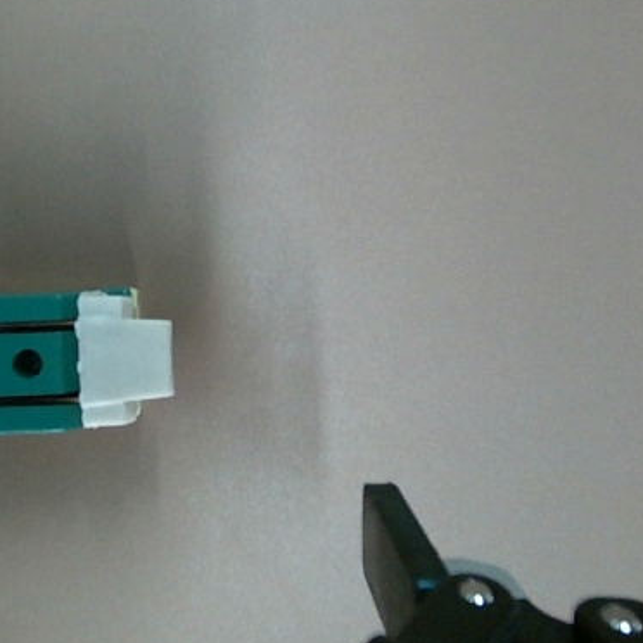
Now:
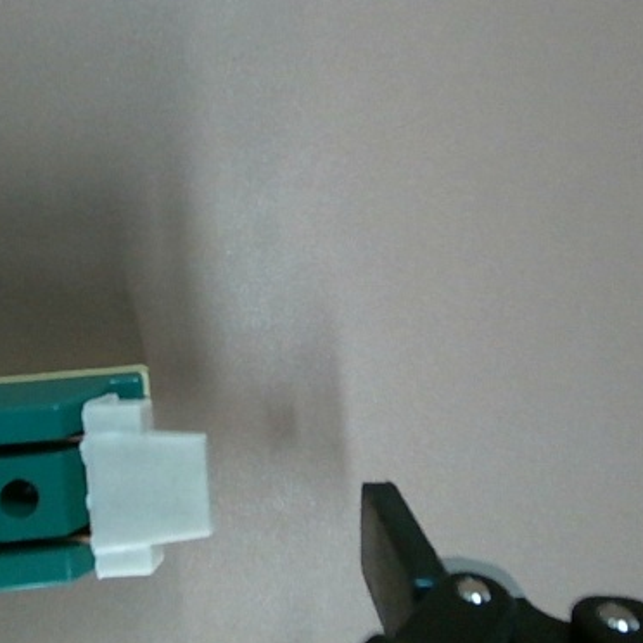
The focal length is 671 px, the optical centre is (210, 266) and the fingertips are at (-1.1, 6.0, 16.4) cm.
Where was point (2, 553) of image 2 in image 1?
[13, 406]
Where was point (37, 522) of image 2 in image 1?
[40, 383]
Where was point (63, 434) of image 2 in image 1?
[63, 317]
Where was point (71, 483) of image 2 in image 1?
[67, 354]
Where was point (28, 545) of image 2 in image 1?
[33, 401]
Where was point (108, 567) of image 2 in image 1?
[91, 418]
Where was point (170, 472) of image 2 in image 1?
[141, 347]
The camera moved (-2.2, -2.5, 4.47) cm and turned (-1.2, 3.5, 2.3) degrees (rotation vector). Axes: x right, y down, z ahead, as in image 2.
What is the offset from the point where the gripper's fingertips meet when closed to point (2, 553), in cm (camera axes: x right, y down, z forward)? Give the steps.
Same point in image 1: (13, 406)
Lens distortion: small
With the camera's turn undone = (13, 406) rotated by (1.2, -3.5, -2.3) degrees = (-26, 403)
Parallax in y = 403 − 553 = -150 px
Pixels from centre = 403 − 266 = 137 px
Depth = (focal length × move down − pixels from centre × move ahead) ÷ parallax = (671 × (-2.5) − 137 × 4.47) ÷ (-150) = (-1677.5 − 612.39) ÷ (-150) = -2289.89 ÷ (-150) = 15.3 cm
Right of the camera = (x − centre x) × depth ÷ focal length = (2 − 210) × 15.3 ÷ 671 = -4.7 cm
Down from the camera = (y − centre y) × depth ÷ focal length = (553 − 266) × 15.3 ÷ 671 = 6.5 cm
Offset = (right, down, depth) − fingertips = (-4.7, 6.5, 15.3) − (-1.1, 6.0, 16.4) = (-3.6, 0.5, -1.1) cm
If I closed now, would that point be between the fingertips? maybe
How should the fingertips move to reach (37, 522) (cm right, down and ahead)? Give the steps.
Same point in image 1: (40, 383)
Lens distortion: small
With the camera's turn undone = (40, 383) rotated by (1.2, -3.5, -2.3) degrees = (1, 378)
Parallax in y = 378 − 522 = -144 px
Pixels from centre = 378 − 266 = 112 px
Depth = (focal length × move down − pixels from centre × move ahead) ÷ parallax = (671 × (-2.5) − 112 × 4.47) ÷ (-144) = (-1677.5 − 500.64) ÷ (-144) = -2178.14 ÷ (-144) = 15.1 cm
Right of the camera = (x − centre x) × depth ÷ focal length = (37 − 210) × 15.1 ÷ 671 = -3.9 cm
Down from the camera = (y − centre y) × depth ÷ focal length = (522 − 266) × 15.1 ÷ 671 = 5.8 cm
Offset = (right, down, depth) − fingertips = (-3.9, 5.8, 15.1) − (-1.1, 6.0, 16.4) = (-2.8, -0.2, -1.3) cm
If I closed now, would that point be between the fingertips? maybe
